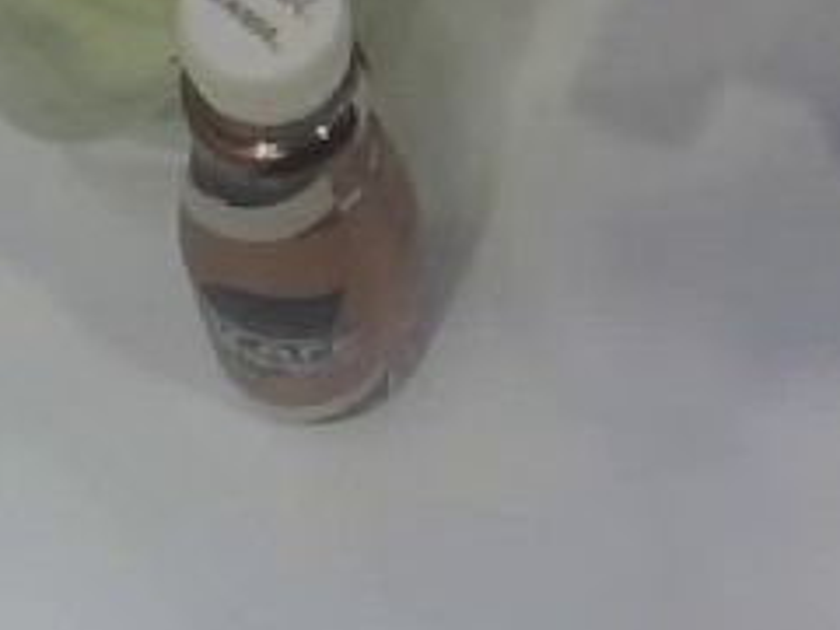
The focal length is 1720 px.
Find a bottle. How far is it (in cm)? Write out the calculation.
Pixel: (295, 183)
Edges: (179, 214), (388, 145)
Size in the image = √((388 - 179)² + (214 - 145)²) = 220 px
Physical size ≈ 4.8 cm
Distance from the camera = focal length × physical size / size in the image = 1720 × 4.8 / 220 = 37.5 cm
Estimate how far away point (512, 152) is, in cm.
48.0
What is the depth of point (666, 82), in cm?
48.1
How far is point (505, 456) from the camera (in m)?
0.458
